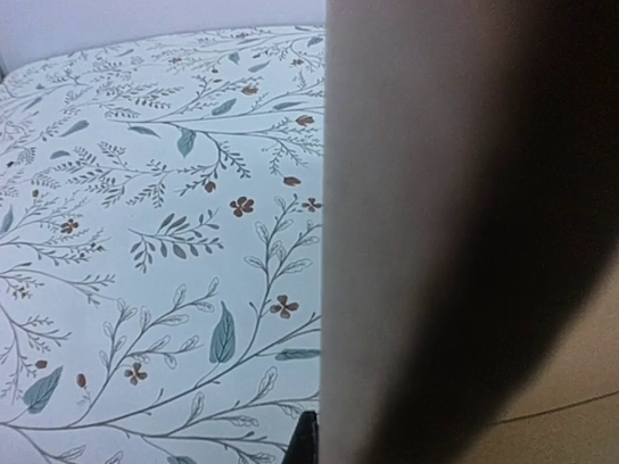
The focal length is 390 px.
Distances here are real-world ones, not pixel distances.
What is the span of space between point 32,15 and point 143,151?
37.2cm

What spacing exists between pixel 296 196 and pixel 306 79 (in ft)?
0.534

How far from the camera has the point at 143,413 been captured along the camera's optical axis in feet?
0.541

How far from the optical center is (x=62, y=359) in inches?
7.06

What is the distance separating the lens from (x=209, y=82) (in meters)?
0.360

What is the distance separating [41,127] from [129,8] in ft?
0.705

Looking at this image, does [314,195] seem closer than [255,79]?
Yes

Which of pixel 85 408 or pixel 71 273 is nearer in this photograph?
pixel 85 408

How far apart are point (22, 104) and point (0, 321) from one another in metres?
0.310

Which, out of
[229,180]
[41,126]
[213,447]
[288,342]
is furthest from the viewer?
[41,126]

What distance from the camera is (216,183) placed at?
10.45 inches

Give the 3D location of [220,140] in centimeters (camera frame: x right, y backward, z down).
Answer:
(-7.1, -29.7, -7.2)

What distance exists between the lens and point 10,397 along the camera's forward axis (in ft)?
0.530

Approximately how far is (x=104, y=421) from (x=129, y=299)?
7.2 centimetres

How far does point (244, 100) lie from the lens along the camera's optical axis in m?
0.334

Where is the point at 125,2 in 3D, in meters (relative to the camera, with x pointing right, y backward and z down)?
(-0.247, -0.414, -0.301)

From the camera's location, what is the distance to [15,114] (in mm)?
349

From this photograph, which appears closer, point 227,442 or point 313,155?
point 227,442

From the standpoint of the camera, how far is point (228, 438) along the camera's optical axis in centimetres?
16.0

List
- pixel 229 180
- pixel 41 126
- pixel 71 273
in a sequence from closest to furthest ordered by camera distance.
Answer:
pixel 71 273, pixel 229 180, pixel 41 126

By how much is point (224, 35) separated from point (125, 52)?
0.131 meters

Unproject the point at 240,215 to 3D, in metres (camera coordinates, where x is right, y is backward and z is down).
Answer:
(-0.044, -0.246, -0.011)

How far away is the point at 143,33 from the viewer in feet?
1.484
